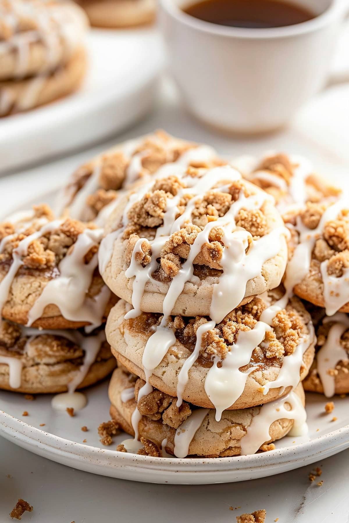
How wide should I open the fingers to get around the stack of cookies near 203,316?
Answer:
81 millimeters
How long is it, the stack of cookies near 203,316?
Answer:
122 millimeters
